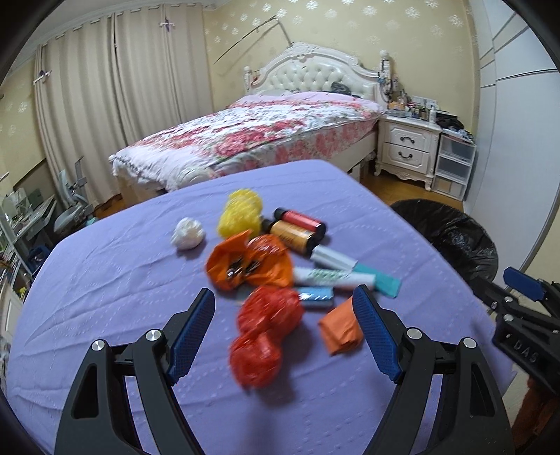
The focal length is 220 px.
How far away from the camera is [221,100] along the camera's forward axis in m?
2.785

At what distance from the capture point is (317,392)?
12.3 centimetres

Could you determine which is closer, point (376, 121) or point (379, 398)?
point (379, 398)

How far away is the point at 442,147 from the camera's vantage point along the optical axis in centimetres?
127.0

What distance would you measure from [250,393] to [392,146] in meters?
1.876

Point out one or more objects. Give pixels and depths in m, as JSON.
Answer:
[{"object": "counter", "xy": [105, 280], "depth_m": 0.227}, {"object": "trash bin", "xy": [452, 235], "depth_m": 0.389}]

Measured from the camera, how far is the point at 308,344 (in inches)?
6.12

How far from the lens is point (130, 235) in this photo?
1.012 ft

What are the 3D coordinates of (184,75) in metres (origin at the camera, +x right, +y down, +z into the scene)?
(-1.361, -2.206, 2.114)

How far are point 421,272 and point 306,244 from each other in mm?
129

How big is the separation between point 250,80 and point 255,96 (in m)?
0.594

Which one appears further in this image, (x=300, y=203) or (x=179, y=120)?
(x=179, y=120)

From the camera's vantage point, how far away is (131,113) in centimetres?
180.9

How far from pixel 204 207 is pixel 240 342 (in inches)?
10.37

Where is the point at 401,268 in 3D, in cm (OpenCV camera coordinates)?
(12.4, 3.5, 19.9)

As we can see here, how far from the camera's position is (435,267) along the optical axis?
190mm

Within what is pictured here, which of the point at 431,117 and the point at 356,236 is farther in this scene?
the point at 431,117

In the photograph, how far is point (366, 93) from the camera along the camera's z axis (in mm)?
1649
